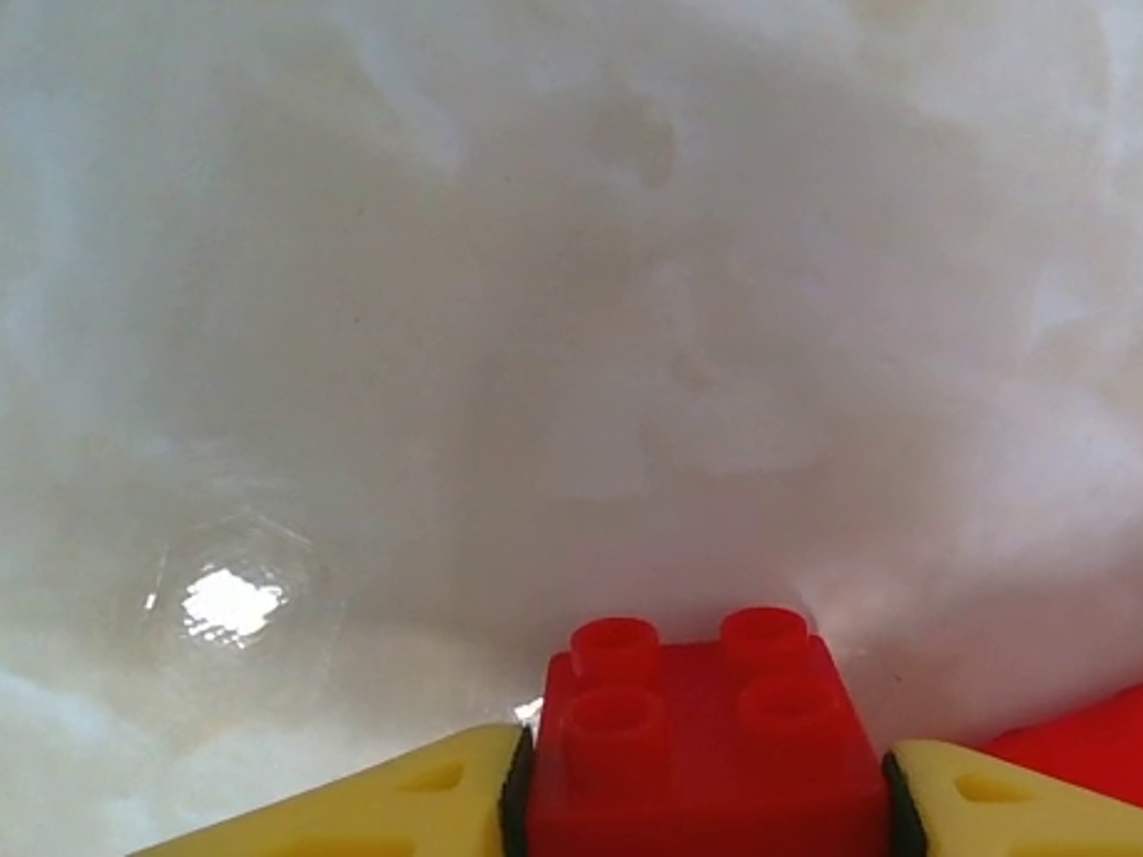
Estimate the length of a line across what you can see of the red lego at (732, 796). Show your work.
Actual size ~ 3.0 cm
Edge pixels: (527, 817), (883, 782)
Apparent size = sqrt((883 - 527)**2 + (817 - 782)**2) = 358 px
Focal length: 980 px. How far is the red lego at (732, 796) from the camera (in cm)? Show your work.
Distance from the camera = focal length * actual size / apparent size = 980 * 3.0 / 358 = 8.2 cm
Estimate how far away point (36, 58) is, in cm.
9.3
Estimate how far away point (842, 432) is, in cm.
11.0
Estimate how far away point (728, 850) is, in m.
0.080
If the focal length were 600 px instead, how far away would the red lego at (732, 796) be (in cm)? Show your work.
Distance from the camera = focal length * actual size / apparent size = 600 * 3.0 / 358 = 5.0 cm
